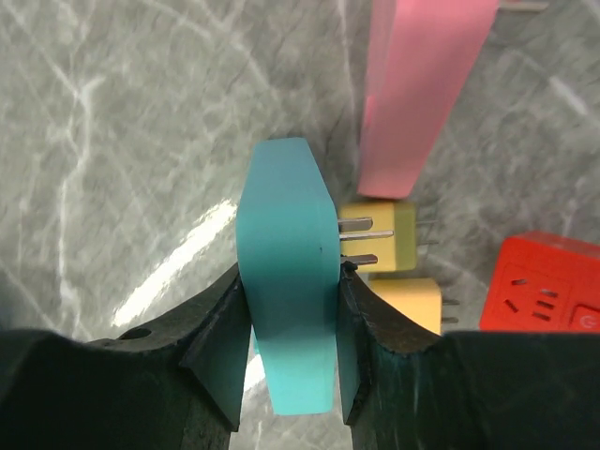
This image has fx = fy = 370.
The distance from the camera to the point at column 536, row 260 is 18.9 centimeters.
Relative to the camera, the point at column 215, row 213 sits at a depth of 24.5 centimeters.
The range from the camera to the point at column 146, row 291 is 25.8 centimeters.
The distance from the camera to the point at column 232, row 76 is 22.8 centimeters.
Seen from the camera, the point at column 536, row 180 lies at a depth of 23.5 centimeters.
Between the point at column 212, row 302 and the point at column 216, row 161, the one lying at greater depth is the point at column 216, row 161.
The segment joining the point at column 216, row 161 and the point at column 215, row 213 has a length of 3.4 centimeters.
